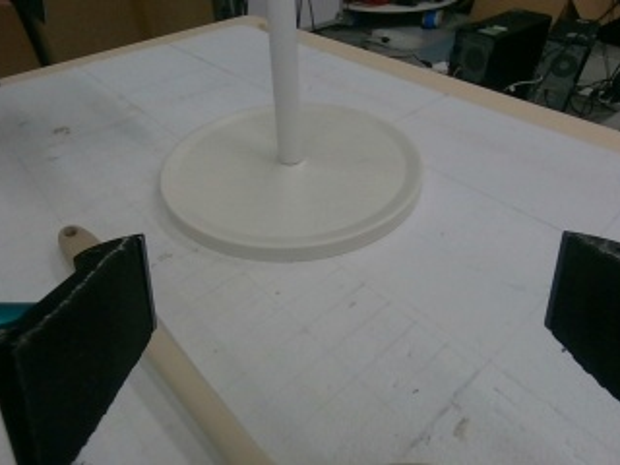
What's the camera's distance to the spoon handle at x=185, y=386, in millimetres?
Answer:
206mm
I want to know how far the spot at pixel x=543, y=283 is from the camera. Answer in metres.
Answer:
0.251m
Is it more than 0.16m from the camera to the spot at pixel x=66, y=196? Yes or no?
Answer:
yes
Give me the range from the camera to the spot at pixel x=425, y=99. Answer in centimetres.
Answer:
44.3cm
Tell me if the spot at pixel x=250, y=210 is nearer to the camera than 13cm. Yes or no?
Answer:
no
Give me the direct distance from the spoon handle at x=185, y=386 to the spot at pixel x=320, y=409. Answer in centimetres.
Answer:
6.8cm
